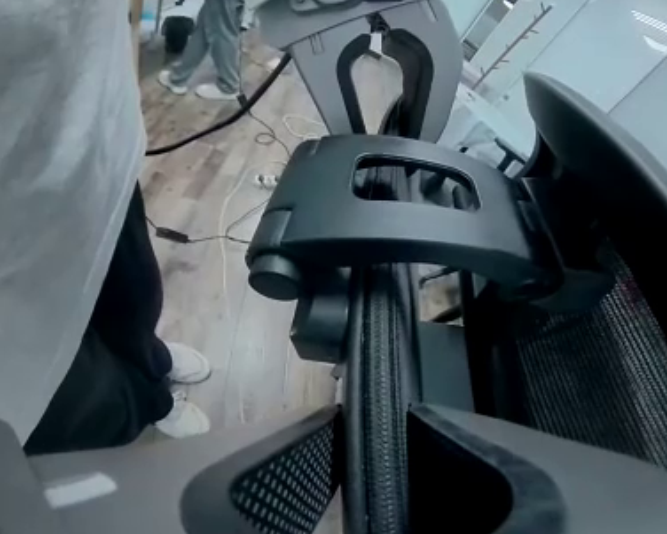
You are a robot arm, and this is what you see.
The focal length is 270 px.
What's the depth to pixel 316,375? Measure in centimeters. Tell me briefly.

Pixel 316,375 sits 104.4cm from the camera.

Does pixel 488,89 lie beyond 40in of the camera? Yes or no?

yes

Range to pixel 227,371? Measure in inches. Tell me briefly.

The camera sees pixel 227,371 at a depth of 37.5in.

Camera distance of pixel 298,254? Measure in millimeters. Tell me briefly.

The estimated depth of pixel 298,254 from the camera is 106mm.

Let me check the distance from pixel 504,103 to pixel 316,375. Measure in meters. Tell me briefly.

The actual distance between pixel 504,103 and pixel 316,375 is close to 2.852m.

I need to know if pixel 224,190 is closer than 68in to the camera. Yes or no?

yes

